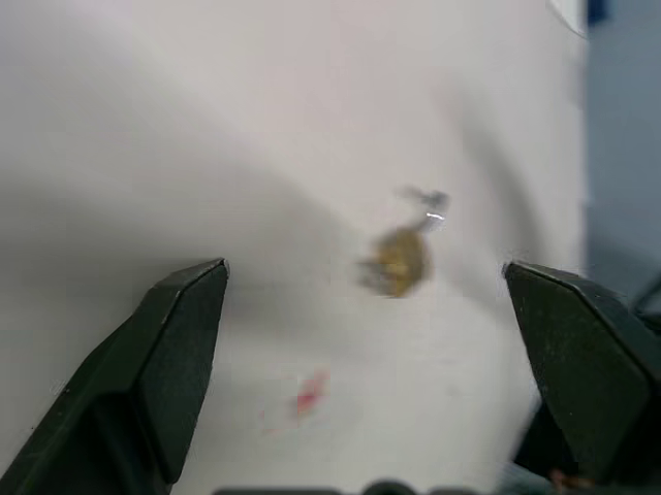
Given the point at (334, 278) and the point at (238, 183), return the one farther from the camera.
The point at (334, 278).
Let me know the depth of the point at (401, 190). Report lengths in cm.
15.2 cm.
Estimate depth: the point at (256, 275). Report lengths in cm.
10.3 cm.
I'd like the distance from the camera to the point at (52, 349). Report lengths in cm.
6.8 cm.
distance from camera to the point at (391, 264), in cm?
14.9 cm.
